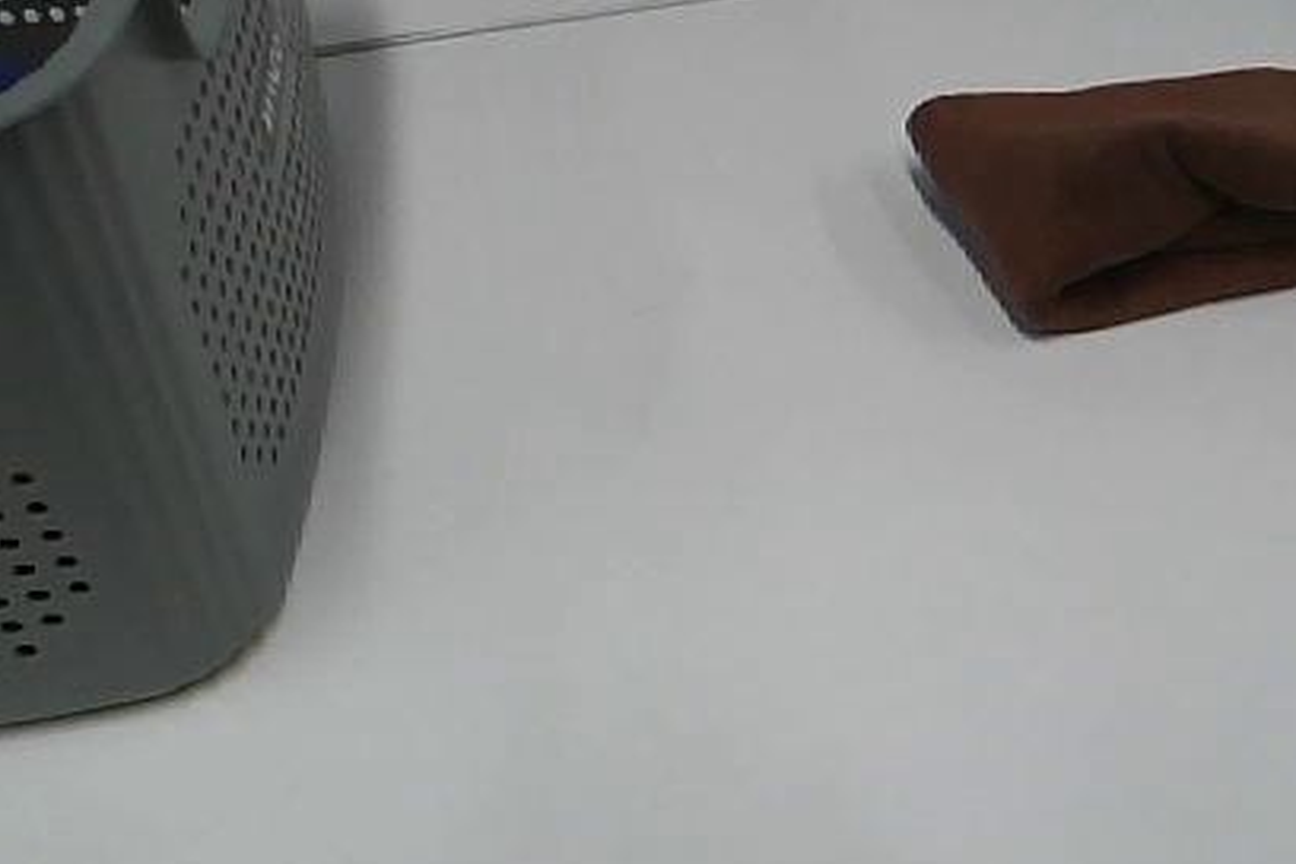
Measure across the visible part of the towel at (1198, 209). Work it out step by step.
Physical span ≈ 8.5 cm
Edge pixels: (1187, 77), (1206, 302)
Span in pixels = sqrt((1206 - 1187)^2 + (302 - 77)^2) = 226 px
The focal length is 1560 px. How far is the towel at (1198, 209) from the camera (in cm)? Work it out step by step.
Distance from the camera = focal length * physical span / span in pixels = 1560 * 8.5 / 226 = 58.7 cm
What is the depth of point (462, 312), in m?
0.57
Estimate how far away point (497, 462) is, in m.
0.52
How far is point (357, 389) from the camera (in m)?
0.55
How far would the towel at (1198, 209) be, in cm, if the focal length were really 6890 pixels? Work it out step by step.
Distance from the camera = focal length * physical span / span in pixels = 6890 * 8.5 / 226 = 259.1 cm
